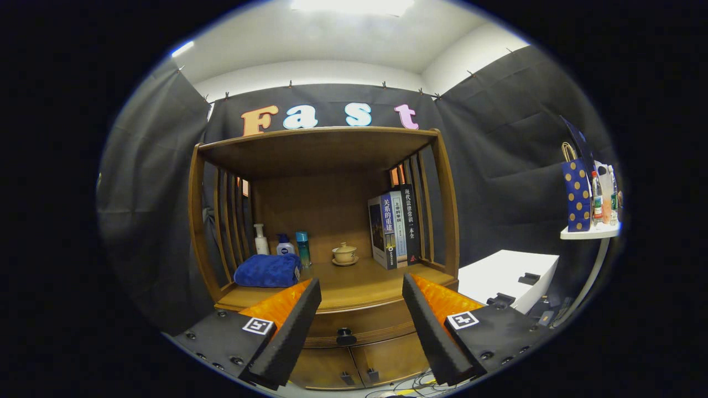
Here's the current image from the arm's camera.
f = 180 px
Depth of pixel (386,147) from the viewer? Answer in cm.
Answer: Seen from the camera, pixel (386,147) lies at a depth of 48.4cm.
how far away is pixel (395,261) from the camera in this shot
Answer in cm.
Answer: Relative to the camera, pixel (395,261) sits at a depth of 53.2cm.
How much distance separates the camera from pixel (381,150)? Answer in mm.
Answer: From where the picture was taken, pixel (381,150) is about 501mm away.
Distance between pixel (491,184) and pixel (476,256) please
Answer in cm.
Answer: Between pixel (491,184) and pixel (476,256), the distance is 65.1cm.
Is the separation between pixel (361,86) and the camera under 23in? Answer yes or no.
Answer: No.
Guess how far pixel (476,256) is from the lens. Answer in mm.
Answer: In camera coordinates, pixel (476,256) has a depth of 1171mm.
